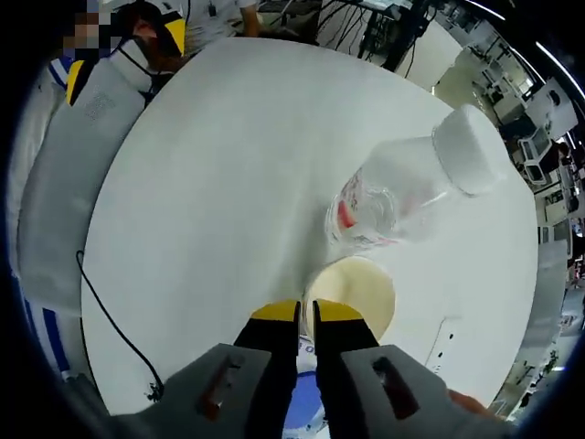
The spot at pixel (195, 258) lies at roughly 182 millimetres from the camera.
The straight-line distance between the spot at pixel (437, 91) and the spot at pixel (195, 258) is 2650 millimetres.
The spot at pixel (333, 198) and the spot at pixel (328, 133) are 91 millimetres apart.
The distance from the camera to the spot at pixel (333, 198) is 216 millimetres.
